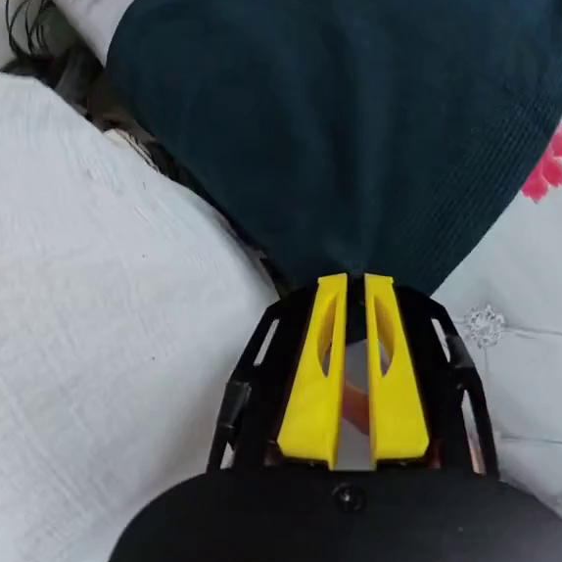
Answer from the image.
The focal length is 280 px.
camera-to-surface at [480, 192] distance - 16.8 centimetres
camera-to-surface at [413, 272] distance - 20.0 centimetres
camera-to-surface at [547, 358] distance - 16.2 centimetres
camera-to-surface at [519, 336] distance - 17.2 centimetres
